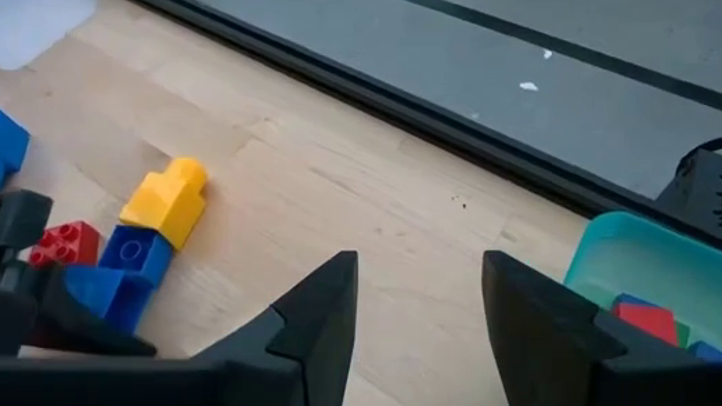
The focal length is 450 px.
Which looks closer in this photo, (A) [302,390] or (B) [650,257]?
(A) [302,390]

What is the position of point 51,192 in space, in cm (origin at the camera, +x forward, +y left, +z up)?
(34.0, 23.0, 0.8)

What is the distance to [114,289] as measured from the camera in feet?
0.85

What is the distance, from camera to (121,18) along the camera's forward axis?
17.36 inches

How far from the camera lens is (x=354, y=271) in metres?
0.10

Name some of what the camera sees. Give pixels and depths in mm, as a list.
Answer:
- teal tray (679, 283): 233 mm

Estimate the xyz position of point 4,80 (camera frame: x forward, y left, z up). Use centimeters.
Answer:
(41.2, 32.3, 11.1)

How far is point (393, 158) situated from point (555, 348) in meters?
0.26

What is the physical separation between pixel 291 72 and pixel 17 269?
0.24 metres

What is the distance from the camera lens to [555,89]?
140.3 cm

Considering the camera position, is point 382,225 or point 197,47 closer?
point 382,225

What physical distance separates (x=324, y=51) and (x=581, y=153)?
3.052 ft

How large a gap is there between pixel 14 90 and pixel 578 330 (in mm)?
494

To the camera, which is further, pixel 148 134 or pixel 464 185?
pixel 148 134

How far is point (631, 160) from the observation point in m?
1.24

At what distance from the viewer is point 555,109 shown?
53.53 inches

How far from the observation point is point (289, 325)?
69 millimetres

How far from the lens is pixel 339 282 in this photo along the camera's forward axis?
86 millimetres
